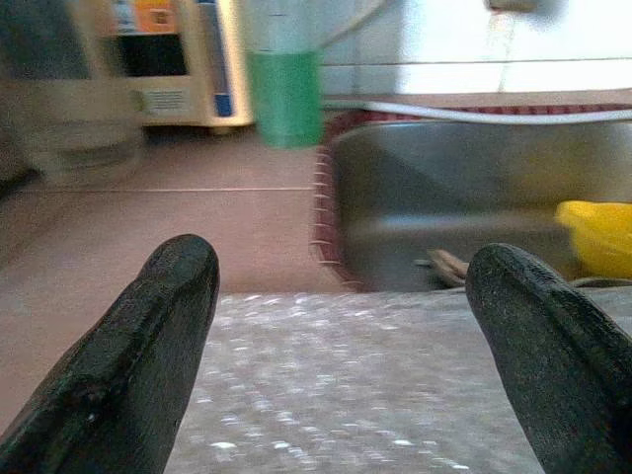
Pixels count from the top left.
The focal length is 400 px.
camera to pixel (280, 199) distance pls
Answer:
around 284 mm
camera to pixel (34, 302) distance pls
Answer:
around 202 mm
camera to pixel (572, 423) distance pls
Answer:
around 66 mm
camera to pixel (33, 263) distance pls
Answer:
around 228 mm
camera to pixel (511, 339) distance pls
Answer:
around 85 mm
